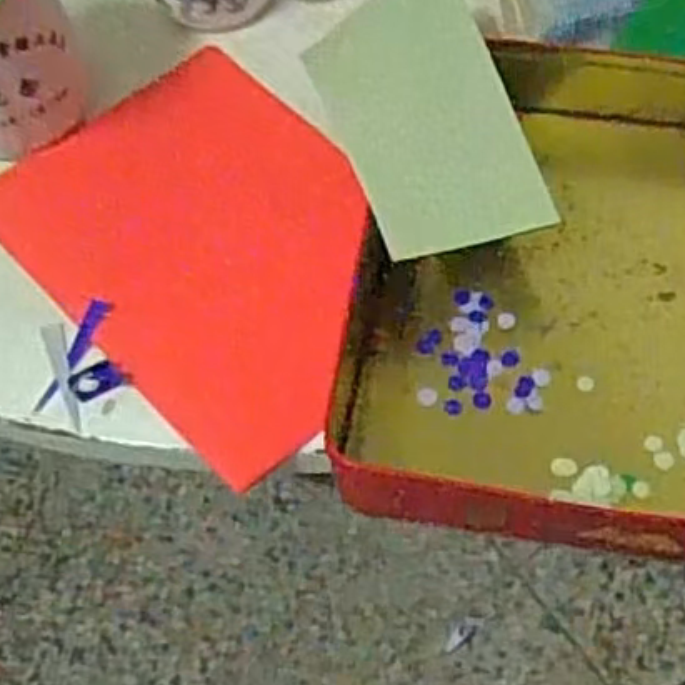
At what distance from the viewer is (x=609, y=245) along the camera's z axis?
0.564m

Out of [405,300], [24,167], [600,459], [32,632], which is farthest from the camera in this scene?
[32,632]

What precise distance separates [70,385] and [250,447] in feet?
0.318

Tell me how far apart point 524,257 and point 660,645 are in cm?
73.0

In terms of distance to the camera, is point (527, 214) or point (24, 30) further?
point (24, 30)

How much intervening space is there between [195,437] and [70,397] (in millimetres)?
68

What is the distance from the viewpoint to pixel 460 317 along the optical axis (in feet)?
1.793

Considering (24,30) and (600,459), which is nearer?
(600,459)

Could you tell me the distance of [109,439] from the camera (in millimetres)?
545

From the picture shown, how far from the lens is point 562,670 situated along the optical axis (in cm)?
113.4

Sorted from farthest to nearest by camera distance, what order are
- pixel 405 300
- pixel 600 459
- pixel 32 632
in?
pixel 32 632 → pixel 405 300 → pixel 600 459

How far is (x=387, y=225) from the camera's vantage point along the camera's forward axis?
1.694 ft

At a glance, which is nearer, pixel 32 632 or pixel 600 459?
pixel 600 459

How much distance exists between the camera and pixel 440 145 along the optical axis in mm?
540

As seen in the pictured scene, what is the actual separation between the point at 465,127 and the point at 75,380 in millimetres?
237

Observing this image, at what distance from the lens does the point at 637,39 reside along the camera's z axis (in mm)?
642

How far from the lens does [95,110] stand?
629mm

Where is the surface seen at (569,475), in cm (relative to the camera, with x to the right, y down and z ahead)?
(11.0, 6.4, 49.9)

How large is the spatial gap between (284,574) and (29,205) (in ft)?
2.322

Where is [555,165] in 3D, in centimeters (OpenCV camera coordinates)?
(12.4, -10.2, 60.1)

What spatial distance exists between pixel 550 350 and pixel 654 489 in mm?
90

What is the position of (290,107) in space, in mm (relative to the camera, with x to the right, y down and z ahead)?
(-30, -143, 651)

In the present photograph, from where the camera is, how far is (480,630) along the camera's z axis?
1167 millimetres
